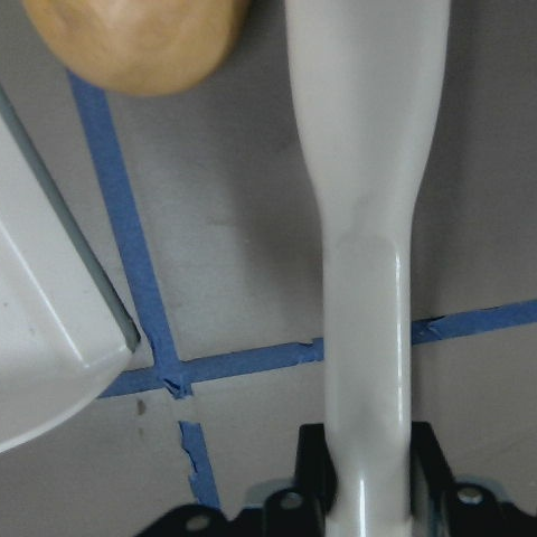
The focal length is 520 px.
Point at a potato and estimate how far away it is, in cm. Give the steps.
Location: (135, 47)
Edges: (49, 48), (232, 48)
Size in pixels = 232 - 49 = 183 px
Actual size ~ 4.8 cm
Depth = focal length * actual size / size in pixels = 520 * 4.8 / 183 = 13.6 cm
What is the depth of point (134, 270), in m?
0.187
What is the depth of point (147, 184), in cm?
17.7
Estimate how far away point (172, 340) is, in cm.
19.6
